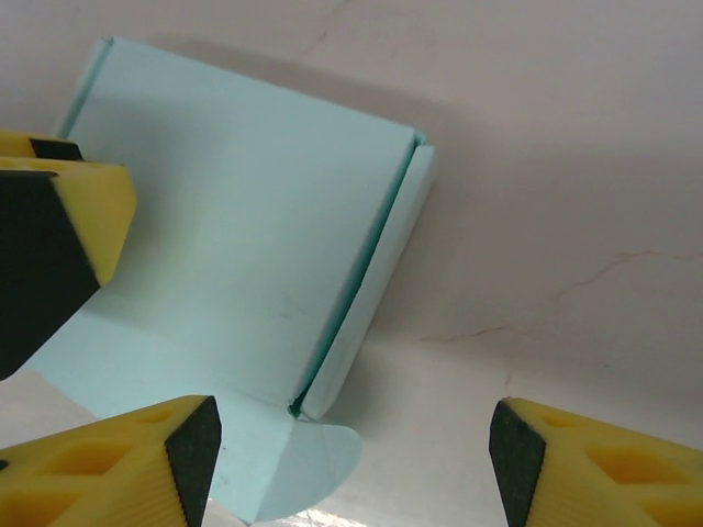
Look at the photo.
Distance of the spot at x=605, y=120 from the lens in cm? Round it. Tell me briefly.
Depth: 17 cm.
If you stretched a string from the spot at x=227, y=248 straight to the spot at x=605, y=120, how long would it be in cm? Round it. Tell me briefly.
Somewhere around 15 cm.
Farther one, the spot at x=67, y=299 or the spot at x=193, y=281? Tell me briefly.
Probably the spot at x=193, y=281.
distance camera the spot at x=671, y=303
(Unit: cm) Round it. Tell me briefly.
I'd estimate 16 cm.
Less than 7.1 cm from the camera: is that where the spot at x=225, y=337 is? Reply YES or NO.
NO
